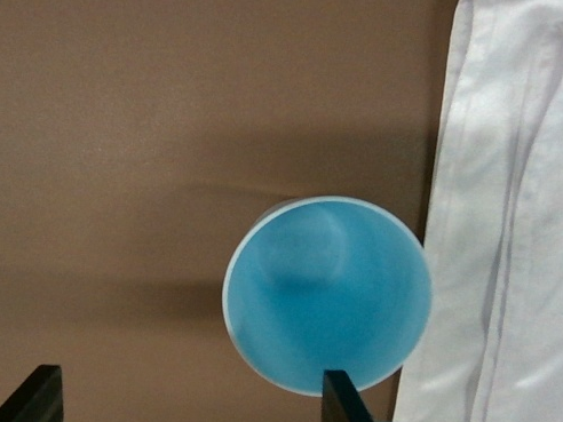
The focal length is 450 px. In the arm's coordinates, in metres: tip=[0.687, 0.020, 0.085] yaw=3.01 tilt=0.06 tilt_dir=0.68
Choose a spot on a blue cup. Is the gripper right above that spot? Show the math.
Blue cup: at (327, 285)
Where the gripper would land: (209, 311)
Gap right in the image ≈ 0.065 m
Gap up in the image ≈ 0.017 m
Image right, in the arm's axes = (cos(yaw), sin(yaw)) = (cos(3.01), sin(3.01)) = (-0.991, 0.131)
Image up, in the arm's axes = (-sin(yaw), cos(yaw)) = (-0.131, -0.991)
Move = gap right × image right + gap up × image up = 0.065 × (-0.991, 0.131) + 0.017 × (-0.131, -0.991) = (-0.067, -0.008) m
Goal = tip + move = (0.687, 0.020) + (-0.067, -0.008) = (0.620, 0.012) m
Length of the move = √((-0.067)² + (-0.008)²) = 0.067 m
Lined up (within 0.02 m)? 0.067 ≥ 0.02, so no
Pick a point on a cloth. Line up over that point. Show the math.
Cloth: at (493, 376)
Where the gripper would land: (209, 311)
Gap right in the image ≈ 0.159 m
Gap up in the image ≈ -0.038 m
Image right, in the arm's axes = (cos(yaw), sin(yaw)) = (cos(3.01), sin(3.01)) = (-0.991, 0.131)
Image up, in the arm's axes = (-sin(yaw), cos(yaw)) = (-0.131, -0.991)
Move = gap right × image right + gap up × image up = 0.159 × (-0.991, 0.131) + (-0.038) × (-0.131, -0.991) = (-0.153, 0.058) m
Goal = tip + move = (0.687, 0.020) + (-0.153, 0.058) = (0.534, 0.078) m
Length of the move = √((-0.153)² + 0.058²) = 0.164 m
Lined up already (within 0.02 m)? 0.164 ≥ 0.02, so no
